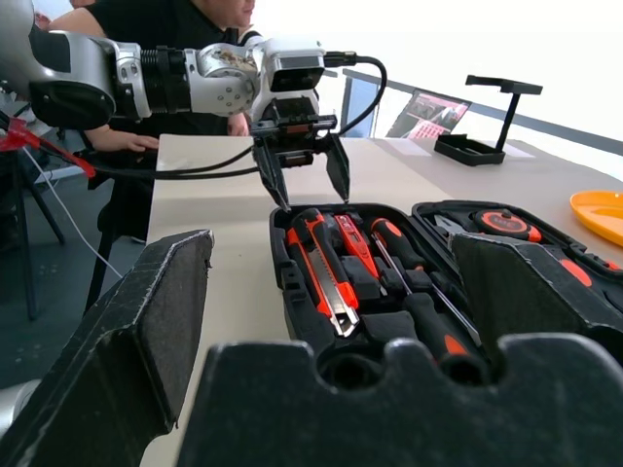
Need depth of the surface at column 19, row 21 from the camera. 263 mm
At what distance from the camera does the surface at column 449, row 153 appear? 703 mm
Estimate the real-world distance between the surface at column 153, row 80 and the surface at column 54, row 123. 86 mm
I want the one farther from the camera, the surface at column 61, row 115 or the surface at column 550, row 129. the surface at column 550, row 129
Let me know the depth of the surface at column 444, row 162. 682 mm
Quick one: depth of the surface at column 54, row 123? 308 mm
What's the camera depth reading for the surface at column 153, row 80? 334 mm
